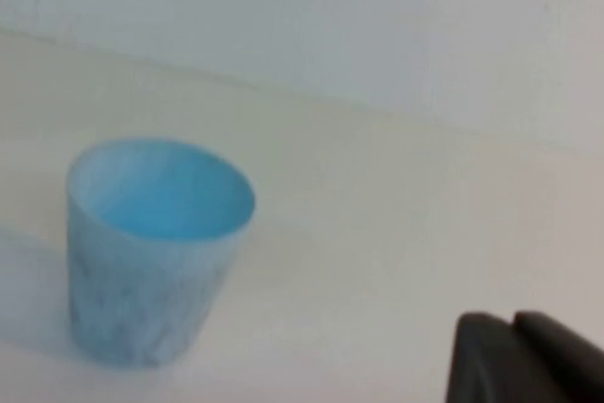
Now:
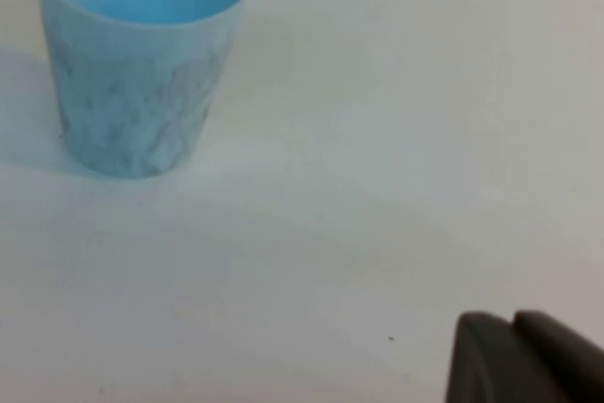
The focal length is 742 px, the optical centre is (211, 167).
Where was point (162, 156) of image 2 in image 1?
[163, 352]
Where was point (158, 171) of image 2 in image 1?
[159, 363]
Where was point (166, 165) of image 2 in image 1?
[167, 358]
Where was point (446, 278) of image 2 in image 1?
out of view
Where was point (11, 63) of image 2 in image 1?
[28, 253]
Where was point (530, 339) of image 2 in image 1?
on the gripper
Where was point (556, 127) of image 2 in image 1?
hidden
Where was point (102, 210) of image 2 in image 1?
out of view
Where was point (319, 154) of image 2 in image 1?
[310, 356]
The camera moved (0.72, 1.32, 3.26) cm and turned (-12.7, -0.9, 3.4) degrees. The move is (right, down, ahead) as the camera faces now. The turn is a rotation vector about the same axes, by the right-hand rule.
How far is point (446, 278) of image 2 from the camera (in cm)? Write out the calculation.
Match in image 1: out of view, so can't triangulate
Depth: about 30.8 cm
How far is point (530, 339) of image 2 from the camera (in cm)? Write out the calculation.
Match in image 1: it moves with the camera, so can't triangulate
Depth: about 10.3 cm
